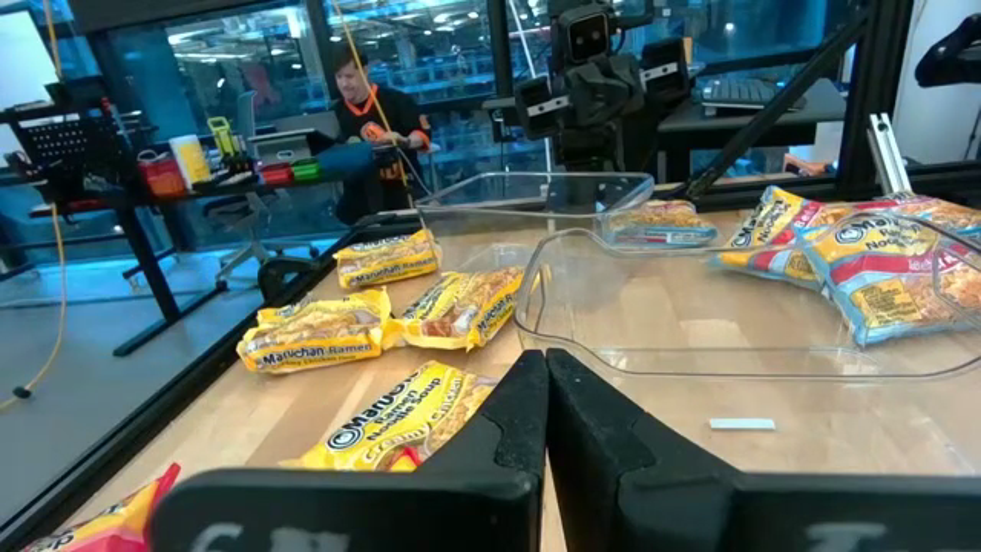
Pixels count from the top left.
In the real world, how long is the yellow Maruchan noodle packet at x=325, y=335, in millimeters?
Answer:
That's around 138 mm.
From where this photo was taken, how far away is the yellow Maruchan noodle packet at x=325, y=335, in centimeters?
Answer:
About 44.9 cm from the camera.
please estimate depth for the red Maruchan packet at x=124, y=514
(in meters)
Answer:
Maybe 0.263 m.
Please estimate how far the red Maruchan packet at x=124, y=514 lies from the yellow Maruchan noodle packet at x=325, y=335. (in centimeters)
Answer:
They're about 20.6 cm apart.
